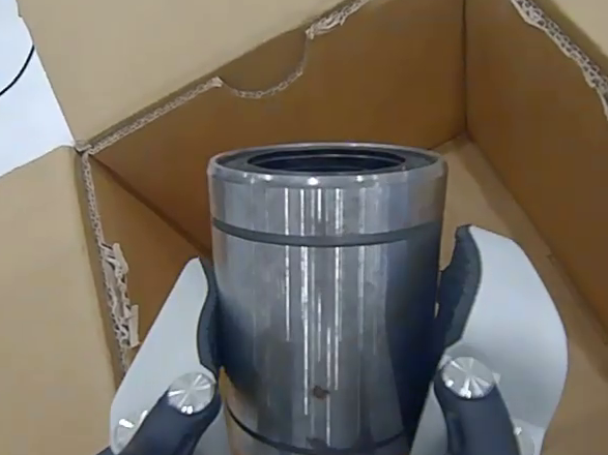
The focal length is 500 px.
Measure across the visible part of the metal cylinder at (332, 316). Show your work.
Physical size ≈ 4.6 cm
Edges: (220, 316), (434, 316)
Apparent size = 434 - 220 = 214 px
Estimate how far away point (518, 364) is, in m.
0.088
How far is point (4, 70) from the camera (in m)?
1.522
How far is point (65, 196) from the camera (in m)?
0.246
